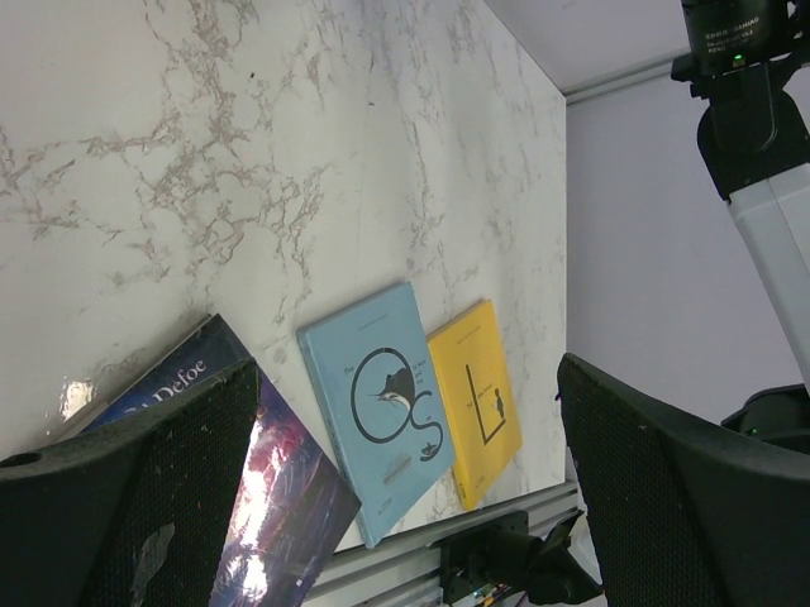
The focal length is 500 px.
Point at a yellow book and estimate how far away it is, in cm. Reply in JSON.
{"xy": [468, 357], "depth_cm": 59.4}
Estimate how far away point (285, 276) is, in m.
0.412
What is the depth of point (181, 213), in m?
0.346
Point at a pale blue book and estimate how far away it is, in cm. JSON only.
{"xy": [367, 354], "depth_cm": 46.3}
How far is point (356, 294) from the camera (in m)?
0.475
